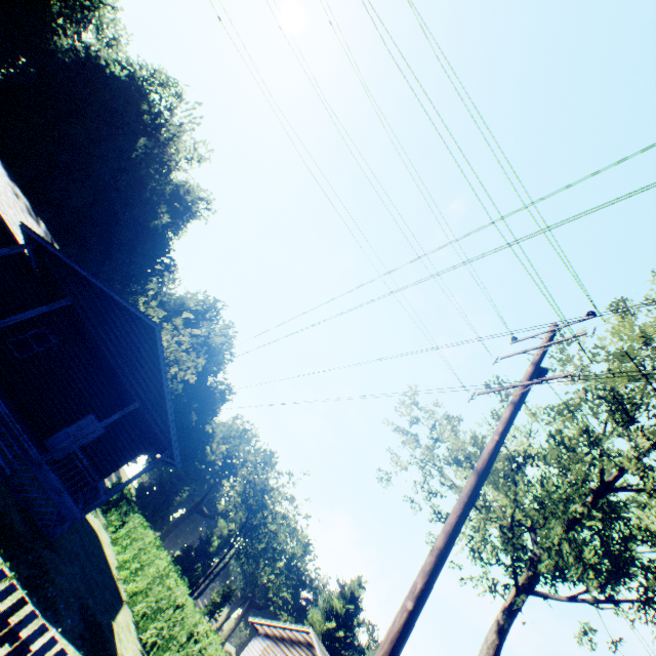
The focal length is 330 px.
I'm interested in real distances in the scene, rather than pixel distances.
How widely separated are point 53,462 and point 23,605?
14305 millimetres

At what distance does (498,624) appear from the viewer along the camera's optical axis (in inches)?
428

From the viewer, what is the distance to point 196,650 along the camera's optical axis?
12047 millimetres

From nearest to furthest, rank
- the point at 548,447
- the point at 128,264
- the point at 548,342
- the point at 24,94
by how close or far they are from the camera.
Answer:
the point at 548,342 < the point at 548,447 < the point at 24,94 < the point at 128,264

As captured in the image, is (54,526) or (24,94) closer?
(54,526)

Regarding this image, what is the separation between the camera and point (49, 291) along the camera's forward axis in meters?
16.7

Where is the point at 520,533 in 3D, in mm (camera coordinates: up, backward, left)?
(-6951, -11094, -6500)

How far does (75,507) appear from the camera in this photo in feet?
39.0

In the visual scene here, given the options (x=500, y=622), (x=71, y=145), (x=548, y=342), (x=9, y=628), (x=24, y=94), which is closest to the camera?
(x=9, y=628)

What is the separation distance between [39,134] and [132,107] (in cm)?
1110

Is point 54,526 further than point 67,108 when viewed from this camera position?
No

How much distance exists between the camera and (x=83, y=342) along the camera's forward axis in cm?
1706

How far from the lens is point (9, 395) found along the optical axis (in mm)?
15086

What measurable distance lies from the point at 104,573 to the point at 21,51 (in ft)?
197

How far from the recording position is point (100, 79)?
134ft

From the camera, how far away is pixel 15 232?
1584 cm

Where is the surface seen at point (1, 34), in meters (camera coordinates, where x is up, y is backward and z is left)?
(36.29, -40.53, 40.34)

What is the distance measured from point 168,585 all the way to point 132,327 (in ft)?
43.5

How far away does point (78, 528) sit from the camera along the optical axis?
17.3 meters

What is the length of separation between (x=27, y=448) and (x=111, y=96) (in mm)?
46503

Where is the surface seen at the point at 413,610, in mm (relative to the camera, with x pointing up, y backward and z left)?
(-3393, -3941, -1028)

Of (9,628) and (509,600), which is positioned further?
(509,600)

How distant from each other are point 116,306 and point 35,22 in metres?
57.2
